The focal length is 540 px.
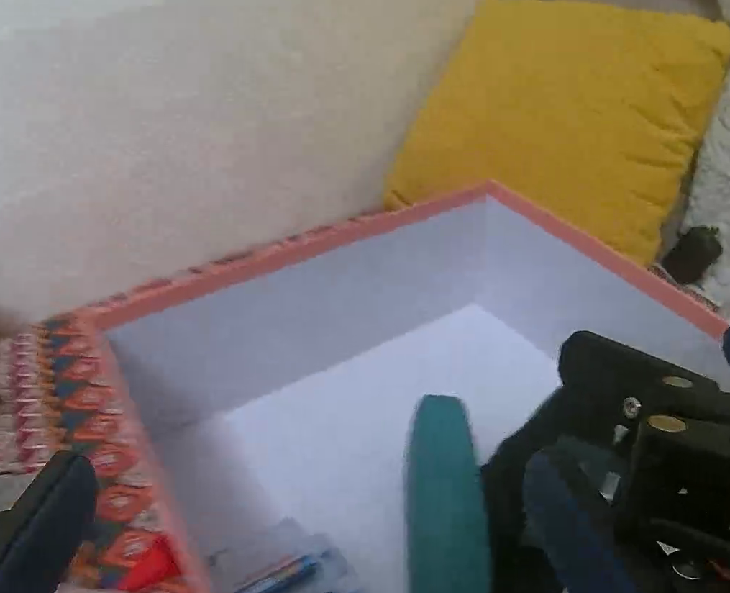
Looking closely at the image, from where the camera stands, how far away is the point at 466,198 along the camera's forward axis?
17.05 inches

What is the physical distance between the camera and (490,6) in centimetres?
66.5

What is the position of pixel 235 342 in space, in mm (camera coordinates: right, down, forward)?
(-90, 32, 367)

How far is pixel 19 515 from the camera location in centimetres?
7.3

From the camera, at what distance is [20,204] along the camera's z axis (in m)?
0.49

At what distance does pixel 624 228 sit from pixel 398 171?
317 mm

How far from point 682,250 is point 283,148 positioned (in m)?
0.50

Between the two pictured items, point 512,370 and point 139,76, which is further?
point 139,76

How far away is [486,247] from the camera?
18.35 inches

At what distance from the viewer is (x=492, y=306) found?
485 millimetres

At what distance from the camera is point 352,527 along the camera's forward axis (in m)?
0.32

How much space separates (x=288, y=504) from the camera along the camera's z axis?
332 mm

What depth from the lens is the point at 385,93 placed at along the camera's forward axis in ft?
2.23

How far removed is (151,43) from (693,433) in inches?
22.84

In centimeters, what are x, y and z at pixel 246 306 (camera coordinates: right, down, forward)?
(-7.9, 0.7, 35.5)

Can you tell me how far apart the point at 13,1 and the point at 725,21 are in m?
0.77

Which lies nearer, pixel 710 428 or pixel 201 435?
pixel 710 428

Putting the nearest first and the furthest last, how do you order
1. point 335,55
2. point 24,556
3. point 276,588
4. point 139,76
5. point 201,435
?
1. point 24,556
2. point 276,588
3. point 201,435
4. point 139,76
5. point 335,55

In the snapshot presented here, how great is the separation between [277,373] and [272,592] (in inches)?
6.90

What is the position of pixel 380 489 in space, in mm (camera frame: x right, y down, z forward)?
(12, 128, 344)

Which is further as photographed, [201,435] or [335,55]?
[335,55]

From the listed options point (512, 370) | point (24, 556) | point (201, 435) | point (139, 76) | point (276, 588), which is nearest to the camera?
point (24, 556)

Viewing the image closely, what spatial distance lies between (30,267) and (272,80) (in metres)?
0.36
